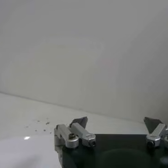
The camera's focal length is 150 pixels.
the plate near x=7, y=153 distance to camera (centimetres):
32
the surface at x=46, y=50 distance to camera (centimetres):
60
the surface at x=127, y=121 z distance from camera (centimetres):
56
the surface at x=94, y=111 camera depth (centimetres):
60
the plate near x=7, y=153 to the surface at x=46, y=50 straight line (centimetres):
39
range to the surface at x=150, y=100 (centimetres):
54
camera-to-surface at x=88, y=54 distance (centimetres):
56
